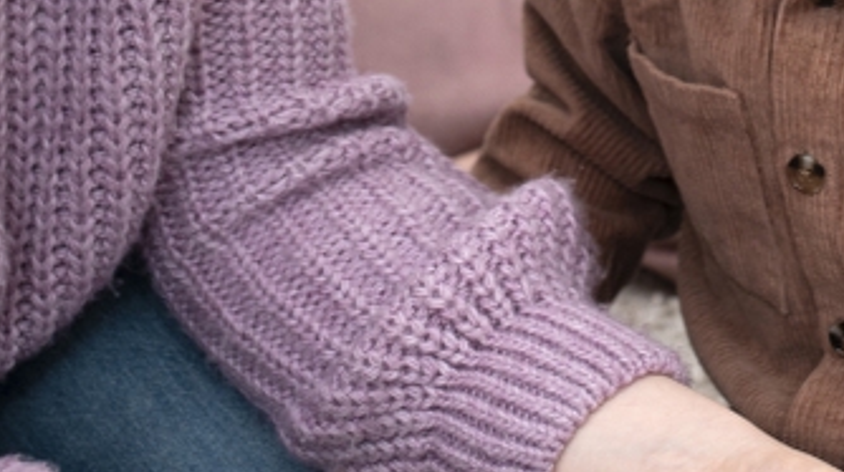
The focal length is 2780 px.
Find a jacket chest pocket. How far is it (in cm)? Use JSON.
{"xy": [716, 177], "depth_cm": 111.4}
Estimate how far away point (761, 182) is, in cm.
109.2
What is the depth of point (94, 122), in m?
1.012
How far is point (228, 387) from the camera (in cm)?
110.2
